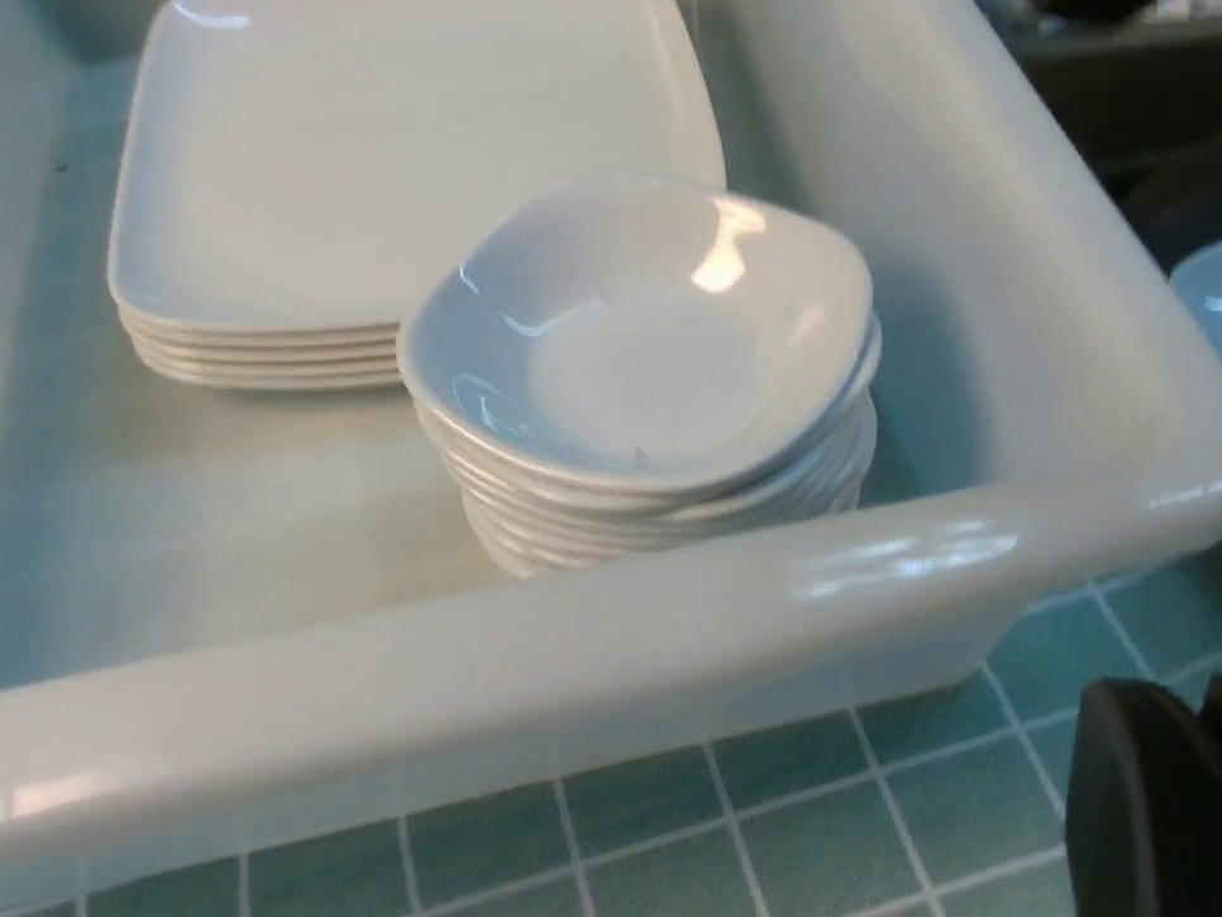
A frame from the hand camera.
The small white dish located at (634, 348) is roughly 121 millimetres across.
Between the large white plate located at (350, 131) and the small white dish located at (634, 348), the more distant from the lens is the large white plate.
